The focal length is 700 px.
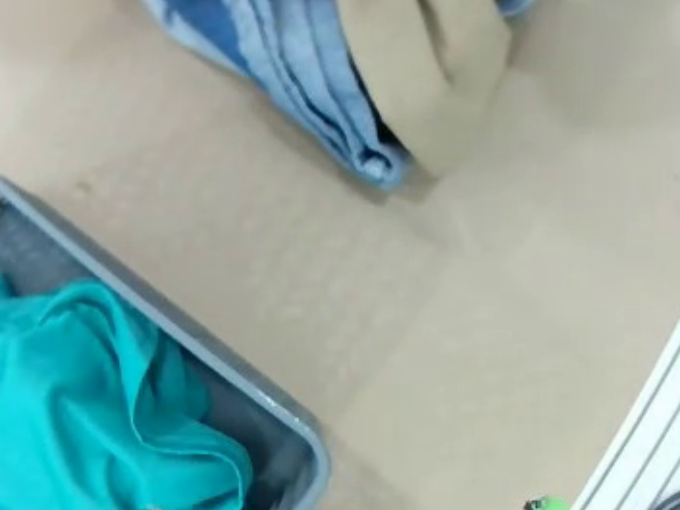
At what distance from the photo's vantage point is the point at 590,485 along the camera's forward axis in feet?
1.880

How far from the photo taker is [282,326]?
460 millimetres

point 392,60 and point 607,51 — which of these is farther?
point 607,51

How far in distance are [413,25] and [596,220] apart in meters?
0.191

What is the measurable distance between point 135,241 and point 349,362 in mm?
168

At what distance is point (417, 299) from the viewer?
0.458m

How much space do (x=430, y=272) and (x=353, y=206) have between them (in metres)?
0.067

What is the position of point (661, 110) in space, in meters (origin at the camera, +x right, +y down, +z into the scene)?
(0.233, -0.107, 0.465)

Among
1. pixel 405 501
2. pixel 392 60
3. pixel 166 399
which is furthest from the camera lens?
pixel 405 501

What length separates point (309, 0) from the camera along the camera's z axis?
39.8 cm

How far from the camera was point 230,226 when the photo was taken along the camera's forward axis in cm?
46.7

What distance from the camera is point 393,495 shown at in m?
0.446

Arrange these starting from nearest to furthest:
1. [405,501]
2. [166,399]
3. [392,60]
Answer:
[392,60]
[166,399]
[405,501]

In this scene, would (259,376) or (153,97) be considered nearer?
(259,376)

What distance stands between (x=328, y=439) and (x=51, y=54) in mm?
349

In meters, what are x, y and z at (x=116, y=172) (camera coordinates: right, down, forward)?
(-0.157, -0.060, 0.474)

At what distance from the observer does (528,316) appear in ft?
1.491

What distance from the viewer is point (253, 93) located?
475 mm

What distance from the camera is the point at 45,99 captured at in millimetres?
482

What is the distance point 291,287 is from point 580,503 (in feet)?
1.101

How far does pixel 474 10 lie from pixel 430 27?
0.089 feet

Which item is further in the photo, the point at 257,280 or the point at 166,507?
the point at 257,280

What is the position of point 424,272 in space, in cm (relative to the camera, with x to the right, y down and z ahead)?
(5.6, 1.1, 46.0)
